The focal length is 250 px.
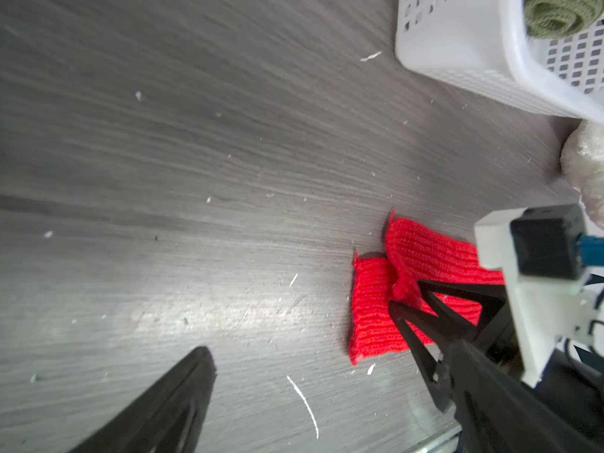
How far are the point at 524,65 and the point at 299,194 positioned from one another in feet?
0.460

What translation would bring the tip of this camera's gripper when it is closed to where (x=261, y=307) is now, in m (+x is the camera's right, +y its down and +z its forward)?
(-0.037, 0.005, 0.088)

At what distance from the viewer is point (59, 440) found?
14.4 cm

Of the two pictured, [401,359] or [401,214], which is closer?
[401,214]

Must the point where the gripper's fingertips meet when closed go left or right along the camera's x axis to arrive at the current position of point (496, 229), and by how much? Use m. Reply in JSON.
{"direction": "right", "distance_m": 0.097}

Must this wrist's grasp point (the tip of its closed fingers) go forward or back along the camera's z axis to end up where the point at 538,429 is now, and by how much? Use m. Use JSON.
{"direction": "back", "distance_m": 0.044}

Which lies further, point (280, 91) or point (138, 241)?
point (280, 91)

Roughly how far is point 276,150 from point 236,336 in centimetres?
12.1

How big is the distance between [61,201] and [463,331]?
0.233m

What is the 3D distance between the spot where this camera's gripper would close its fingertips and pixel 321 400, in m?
0.162

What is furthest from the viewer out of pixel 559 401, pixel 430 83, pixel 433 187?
pixel 433 187

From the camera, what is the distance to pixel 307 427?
22.4 cm

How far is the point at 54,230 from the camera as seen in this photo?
12.8 centimetres

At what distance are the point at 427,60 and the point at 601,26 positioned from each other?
0.279 metres

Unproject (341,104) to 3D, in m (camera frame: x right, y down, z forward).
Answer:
(0.031, -0.086, 0.186)

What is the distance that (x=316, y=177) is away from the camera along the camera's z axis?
187 mm

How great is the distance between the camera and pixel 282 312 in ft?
0.633

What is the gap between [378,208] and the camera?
8.72 inches

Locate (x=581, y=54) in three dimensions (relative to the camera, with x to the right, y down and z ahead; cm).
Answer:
(33.6, -19.4, 26.6)

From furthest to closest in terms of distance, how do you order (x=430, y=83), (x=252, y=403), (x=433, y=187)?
1. (x=433, y=187)
2. (x=430, y=83)
3. (x=252, y=403)

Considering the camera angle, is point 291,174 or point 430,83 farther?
point 430,83

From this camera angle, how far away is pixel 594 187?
0.349m

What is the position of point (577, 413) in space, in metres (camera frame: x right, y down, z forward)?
(0.145, 0.092, 0.122)

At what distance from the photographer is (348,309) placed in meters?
0.224

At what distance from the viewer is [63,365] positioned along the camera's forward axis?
139 mm

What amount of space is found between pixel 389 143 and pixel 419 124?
0.144 ft

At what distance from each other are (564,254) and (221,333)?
0.648 ft
